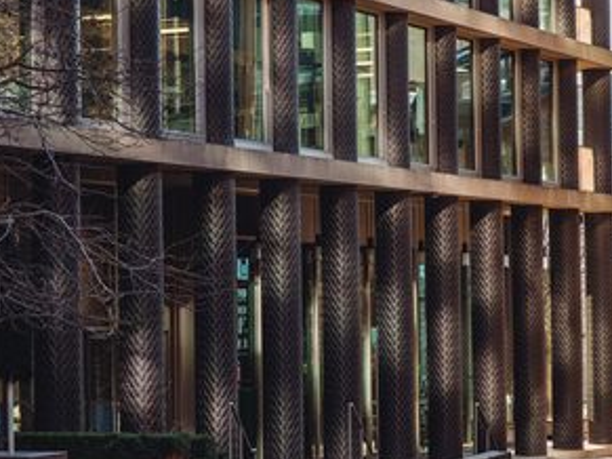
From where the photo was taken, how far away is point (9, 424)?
102 ft

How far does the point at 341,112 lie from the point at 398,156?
2222 millimetres

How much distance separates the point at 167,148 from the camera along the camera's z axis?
3653 cm

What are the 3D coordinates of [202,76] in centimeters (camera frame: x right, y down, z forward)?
(-168, -249, 3845)

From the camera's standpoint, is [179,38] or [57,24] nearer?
[57,24]

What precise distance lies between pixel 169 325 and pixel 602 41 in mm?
16691

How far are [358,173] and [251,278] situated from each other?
3637 millimetres

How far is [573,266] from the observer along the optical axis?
53.3 metres

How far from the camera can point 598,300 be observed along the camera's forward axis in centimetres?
5535

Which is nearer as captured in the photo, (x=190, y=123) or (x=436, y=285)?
(x=190, y=123)

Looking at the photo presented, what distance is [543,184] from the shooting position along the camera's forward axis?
5118 centimetres

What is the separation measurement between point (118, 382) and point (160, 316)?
9.16 feet

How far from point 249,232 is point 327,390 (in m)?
3.82

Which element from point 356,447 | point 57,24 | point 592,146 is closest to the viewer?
point 57,24

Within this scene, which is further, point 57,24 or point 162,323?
point 162,323

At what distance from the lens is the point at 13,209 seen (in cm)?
2213

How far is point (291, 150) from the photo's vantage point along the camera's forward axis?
1592 inches

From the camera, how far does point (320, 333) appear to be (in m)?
46.1

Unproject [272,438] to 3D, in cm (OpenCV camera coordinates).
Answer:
(-58, 358, 4038)

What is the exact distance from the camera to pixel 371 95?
4402 cm

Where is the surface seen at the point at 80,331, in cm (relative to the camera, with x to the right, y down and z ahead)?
(-338, 153, 3532)

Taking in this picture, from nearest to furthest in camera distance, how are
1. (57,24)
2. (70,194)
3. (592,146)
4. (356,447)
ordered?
(57,24) < (70,194) < (356,447) < (592,146)

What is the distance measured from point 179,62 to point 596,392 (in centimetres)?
2030
